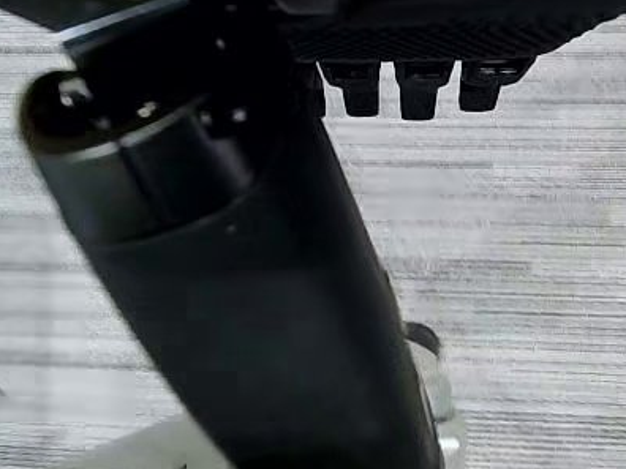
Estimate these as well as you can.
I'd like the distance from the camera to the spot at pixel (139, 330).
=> About 0.07 meters
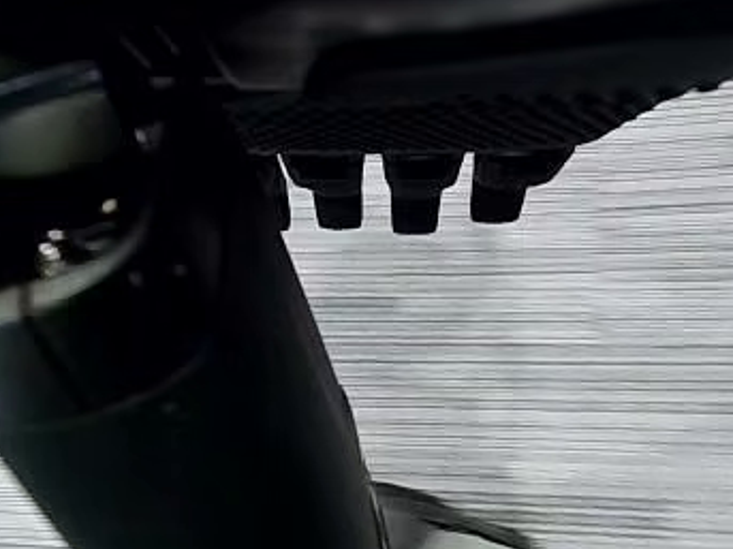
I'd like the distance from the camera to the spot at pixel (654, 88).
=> About 0.06 meters
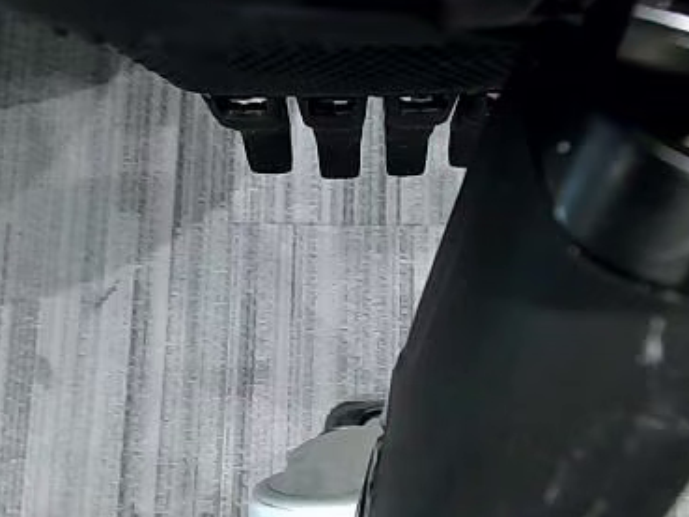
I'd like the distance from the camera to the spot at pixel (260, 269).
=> About 0.63 meters
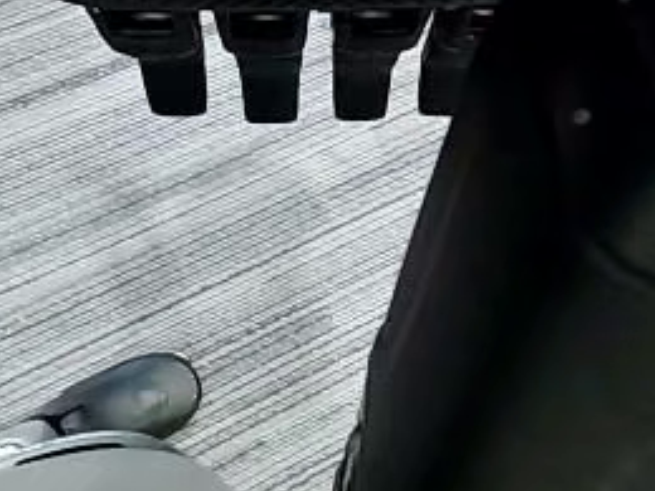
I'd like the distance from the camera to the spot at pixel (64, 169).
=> About 0.60 meters
